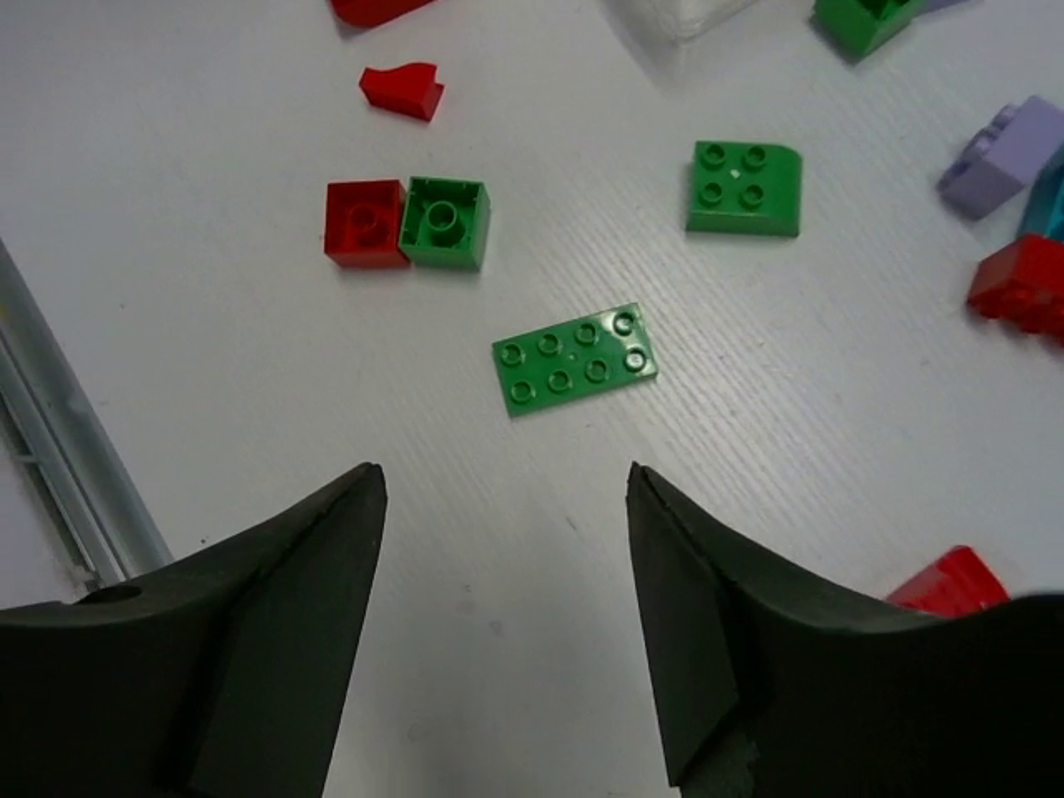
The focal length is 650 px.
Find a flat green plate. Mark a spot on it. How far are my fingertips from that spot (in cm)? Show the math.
Where the fingertips would meet: pixel (504, 481), depth ~ 14.9 cm
Flat green plate: pixel (577, 358), depth ~ 27.1 cm
Forward = object depth - fingertip depth = 27.1 - 14.9 = 12.2 cm
Right of the fingertips ~ 2.5 cm
Down from the fingertips ~ -3.7 cm
Distance = sqrt(forward**2 + right**2 + down**2) = sqrt(12.2**2 + 2.5**2 + (-3.7)**2) = 13.0 cm
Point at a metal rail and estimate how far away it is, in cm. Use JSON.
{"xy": [59, 451], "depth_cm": 30.2}
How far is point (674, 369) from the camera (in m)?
0.274
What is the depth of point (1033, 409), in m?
0.256
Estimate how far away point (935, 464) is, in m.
0.258
